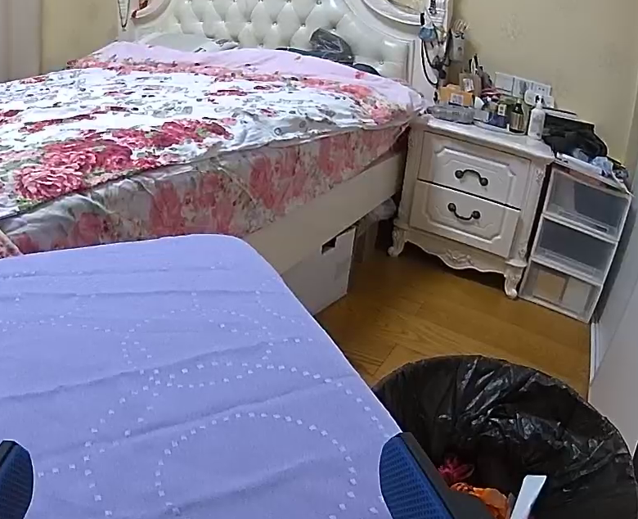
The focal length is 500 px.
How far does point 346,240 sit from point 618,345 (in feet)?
2.943

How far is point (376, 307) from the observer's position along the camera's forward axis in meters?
1.649

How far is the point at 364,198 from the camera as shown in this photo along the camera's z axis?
1.642 metres

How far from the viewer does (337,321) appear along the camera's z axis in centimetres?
154.4

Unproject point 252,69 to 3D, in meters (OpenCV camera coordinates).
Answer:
(-0.231, -0.747, 1.862)

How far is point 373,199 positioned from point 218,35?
133.5 cm

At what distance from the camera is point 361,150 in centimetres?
147.4

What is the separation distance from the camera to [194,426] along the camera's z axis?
0.265m

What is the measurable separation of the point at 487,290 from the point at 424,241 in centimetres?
30.4

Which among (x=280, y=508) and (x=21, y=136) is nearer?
(x=280, y=508)

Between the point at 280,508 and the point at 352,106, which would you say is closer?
the point at 280,508

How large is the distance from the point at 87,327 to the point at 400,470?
0.967 ft

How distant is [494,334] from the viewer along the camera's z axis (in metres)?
1.600

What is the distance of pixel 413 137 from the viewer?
1.806 meters

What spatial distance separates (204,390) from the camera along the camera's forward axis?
294mm

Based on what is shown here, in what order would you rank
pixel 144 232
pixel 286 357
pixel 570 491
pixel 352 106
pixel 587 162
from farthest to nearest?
pixel 587 162 → pixel 352 106 → pixel 144 232 → pixel 570 491 → pixel 286 357

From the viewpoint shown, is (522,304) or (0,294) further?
(522,304)

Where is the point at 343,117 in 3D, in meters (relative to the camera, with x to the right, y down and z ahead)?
(0.078, -0.395, 1.373)

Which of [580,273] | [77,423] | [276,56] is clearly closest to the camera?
[77,423]

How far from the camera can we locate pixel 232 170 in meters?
0.943

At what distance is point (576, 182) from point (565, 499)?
150.7cm

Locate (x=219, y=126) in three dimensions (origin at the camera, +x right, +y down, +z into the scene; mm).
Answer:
(-192, -272, 983)

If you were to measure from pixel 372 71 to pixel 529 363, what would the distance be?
1309mm
